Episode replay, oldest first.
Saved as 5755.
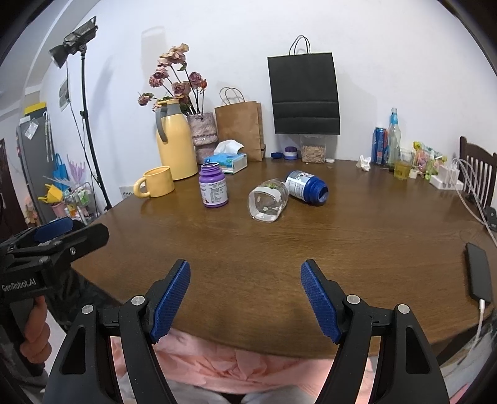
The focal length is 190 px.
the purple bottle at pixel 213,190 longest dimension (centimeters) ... 10.5
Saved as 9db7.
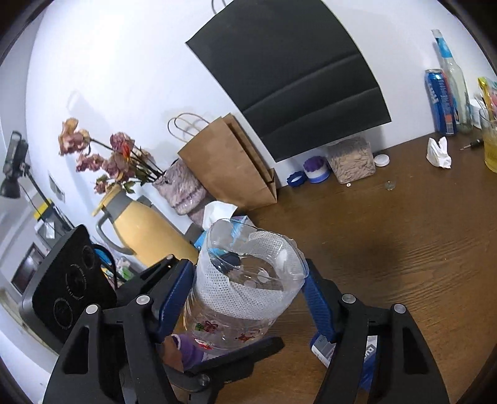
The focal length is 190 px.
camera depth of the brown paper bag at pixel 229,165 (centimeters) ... 48.8
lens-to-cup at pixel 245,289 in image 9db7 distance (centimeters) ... 8.5
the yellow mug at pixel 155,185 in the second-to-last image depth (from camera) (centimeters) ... 54.8
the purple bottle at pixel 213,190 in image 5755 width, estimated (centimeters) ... 6.3
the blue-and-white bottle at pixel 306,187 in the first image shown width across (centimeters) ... 6.3
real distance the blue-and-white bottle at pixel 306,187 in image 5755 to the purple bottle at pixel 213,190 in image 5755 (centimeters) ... 20.7
